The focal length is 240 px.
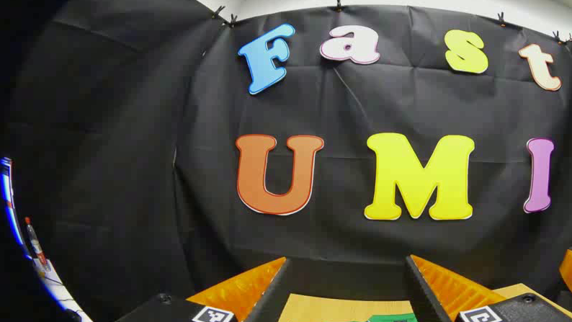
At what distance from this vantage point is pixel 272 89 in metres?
0.770

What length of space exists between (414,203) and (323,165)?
0.944 feet

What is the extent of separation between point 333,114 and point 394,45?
14.22 inches

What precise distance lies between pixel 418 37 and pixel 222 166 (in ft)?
2.767

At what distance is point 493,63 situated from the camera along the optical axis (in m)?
0.494

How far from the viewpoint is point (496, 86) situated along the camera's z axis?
1.593 feet

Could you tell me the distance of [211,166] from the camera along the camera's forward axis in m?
0.756

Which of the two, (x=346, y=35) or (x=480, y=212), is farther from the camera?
(x=346, y=35)

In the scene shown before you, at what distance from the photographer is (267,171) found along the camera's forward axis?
0.723 meters

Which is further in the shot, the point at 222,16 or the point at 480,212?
the point at 222,16

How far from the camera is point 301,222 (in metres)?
0.657

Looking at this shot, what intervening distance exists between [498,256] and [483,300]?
71.4 centimetres

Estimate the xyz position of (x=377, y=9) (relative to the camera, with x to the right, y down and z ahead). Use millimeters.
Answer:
(298, -687, 672)

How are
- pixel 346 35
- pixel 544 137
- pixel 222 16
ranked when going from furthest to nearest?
pixel 222 16 → pixel 346 35 → pixel 544 137

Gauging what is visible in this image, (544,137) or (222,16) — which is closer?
(544,137)

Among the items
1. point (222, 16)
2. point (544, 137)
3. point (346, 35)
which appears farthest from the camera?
point (222, 16)

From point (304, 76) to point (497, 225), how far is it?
32.99 inches

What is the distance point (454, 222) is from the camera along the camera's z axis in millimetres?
498

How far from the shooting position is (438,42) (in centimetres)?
57.2

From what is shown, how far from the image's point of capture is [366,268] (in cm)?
57.1

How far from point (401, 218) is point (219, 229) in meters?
0.576

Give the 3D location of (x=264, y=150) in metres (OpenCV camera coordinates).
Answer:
(-0.069, -0.038, 0.731)

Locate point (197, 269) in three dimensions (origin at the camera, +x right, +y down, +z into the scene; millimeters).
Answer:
(-365, 442, 741)
